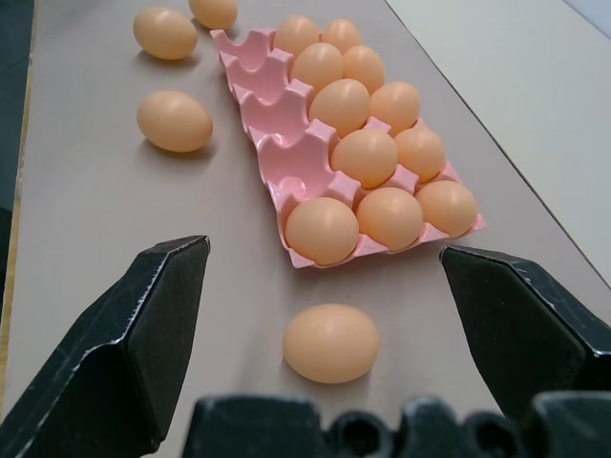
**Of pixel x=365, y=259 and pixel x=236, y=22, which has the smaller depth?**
pixel x=365, y=259

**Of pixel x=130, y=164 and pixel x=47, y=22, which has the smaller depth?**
pixel x=130, y=164

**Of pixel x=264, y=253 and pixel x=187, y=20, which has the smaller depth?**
pixel x=264, y=253

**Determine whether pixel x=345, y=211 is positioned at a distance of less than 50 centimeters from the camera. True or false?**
true

